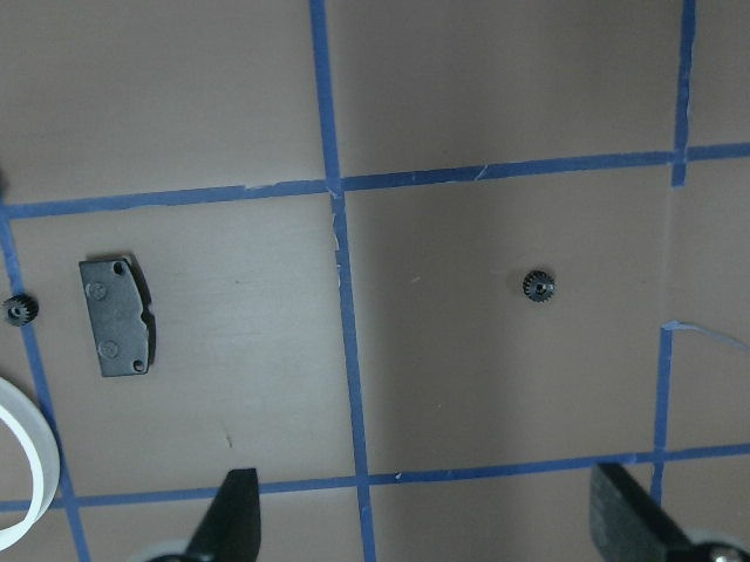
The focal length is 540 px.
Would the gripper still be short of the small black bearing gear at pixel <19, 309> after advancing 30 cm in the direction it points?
No
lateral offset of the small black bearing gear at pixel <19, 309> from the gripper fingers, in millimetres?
left 277
